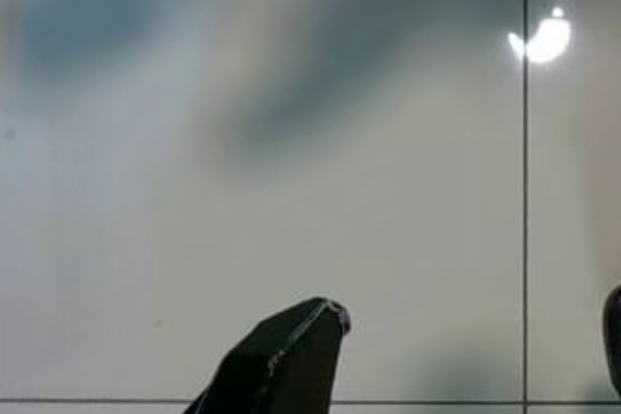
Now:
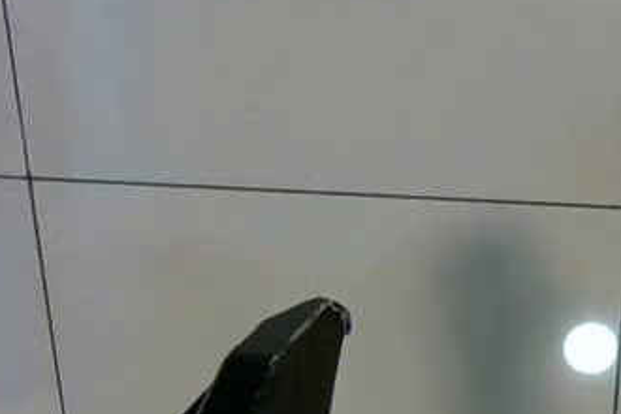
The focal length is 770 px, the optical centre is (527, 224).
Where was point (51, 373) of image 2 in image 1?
out of view
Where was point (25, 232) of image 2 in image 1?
out of view
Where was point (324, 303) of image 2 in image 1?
on the gripper
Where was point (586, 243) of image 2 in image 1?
out of view
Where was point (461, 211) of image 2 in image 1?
[362, 413]
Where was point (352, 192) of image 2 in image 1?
hidden
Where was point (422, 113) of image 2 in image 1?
hidden
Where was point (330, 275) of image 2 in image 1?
out of view
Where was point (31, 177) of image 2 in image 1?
out of view
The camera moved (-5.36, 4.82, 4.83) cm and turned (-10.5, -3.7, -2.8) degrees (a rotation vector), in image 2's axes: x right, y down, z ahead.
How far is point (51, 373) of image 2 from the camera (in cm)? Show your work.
Same point in image 1: out of view, so can't triangulate
Depth ≈ 81.4 cm
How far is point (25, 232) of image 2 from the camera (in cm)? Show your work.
Same point in image 1: out of view, so can't triangulate
Depth ≈ 77.1 cm
